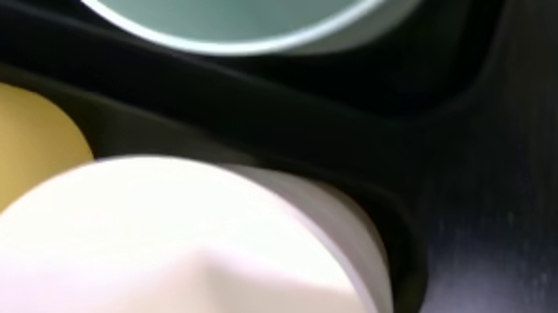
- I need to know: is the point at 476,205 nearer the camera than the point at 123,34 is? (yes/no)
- Yes
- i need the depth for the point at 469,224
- Around 7.1 in
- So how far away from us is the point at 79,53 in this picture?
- Around 8.4 in
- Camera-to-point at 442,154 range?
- Around 7.1 in
